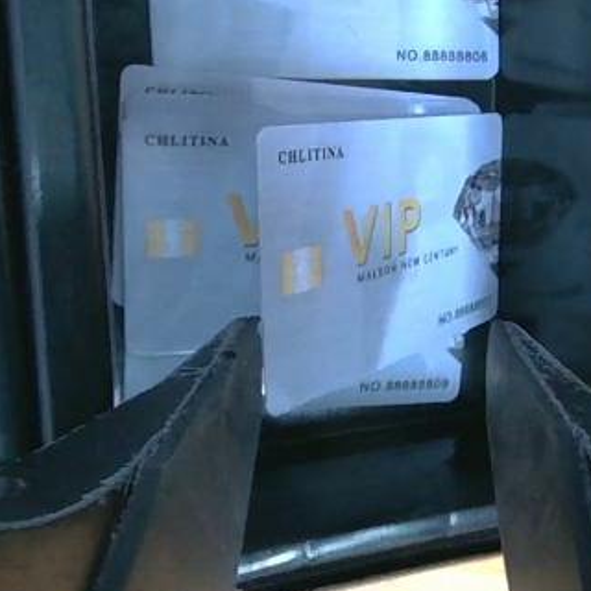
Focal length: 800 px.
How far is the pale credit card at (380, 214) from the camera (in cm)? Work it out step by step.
Real span ≈ 5.8 cm
Edges: (377, 121), (387, 364)
Span in pixels = √((387 - 377)² + (364 - 121)²) = 243 px
Distance = focal length · real span / span in pixels = 800 · 5.8 / 243 = 19.1 cm
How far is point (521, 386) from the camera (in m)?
0.11
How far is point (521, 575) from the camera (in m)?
0.11
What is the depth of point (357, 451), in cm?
18.9
